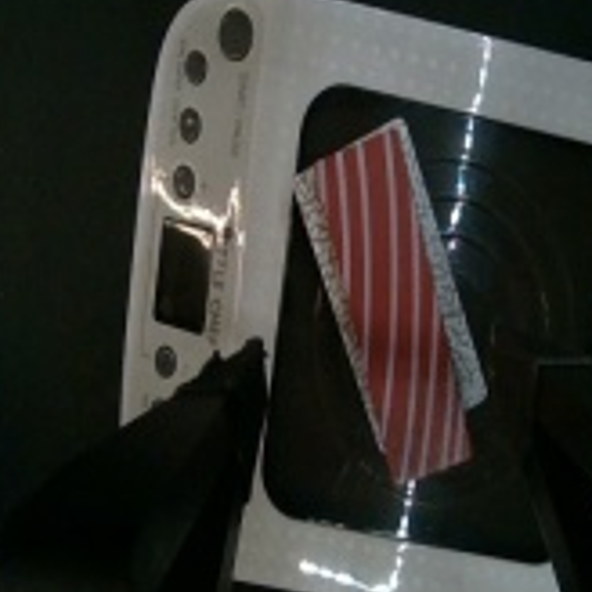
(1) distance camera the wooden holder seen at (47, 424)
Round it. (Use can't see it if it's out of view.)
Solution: can't see it
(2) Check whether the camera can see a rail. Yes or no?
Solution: no
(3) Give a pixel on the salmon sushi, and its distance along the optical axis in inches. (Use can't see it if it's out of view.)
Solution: (391, 305), 7 inches
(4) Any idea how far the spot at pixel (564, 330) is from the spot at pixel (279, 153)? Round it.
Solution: That's roughly 4 inches.
